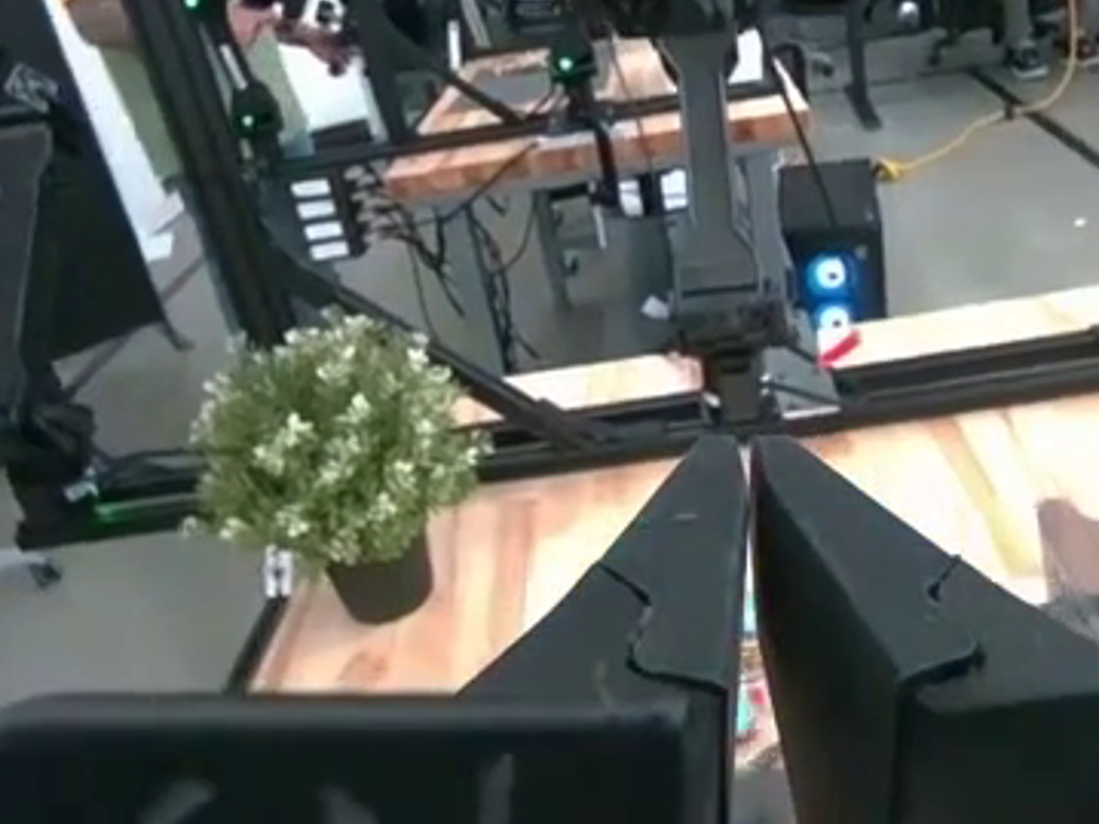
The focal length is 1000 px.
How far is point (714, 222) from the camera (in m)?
0.792
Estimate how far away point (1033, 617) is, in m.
0.067
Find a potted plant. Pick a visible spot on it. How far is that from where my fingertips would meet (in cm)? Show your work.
Where the fingertips would meet: at (763, 485), depth ≈ 10.9 cm
Potted plant: at (338, 448), depth ≈ 60.3 cm
Forward = object depth - fingertip depth = 60.3 - 10.9 = 49.4 cm
Right of the fingertips ≈ -20.9 cm
Down from the fingertips ≈ 6.2 cm
Total distance = sqrt(forward^2 + right^2 + down^2) = sqrt(49.4^2 + (-20.9)^2 + 6.2^2) = 54.0 cm
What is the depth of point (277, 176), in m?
1.871
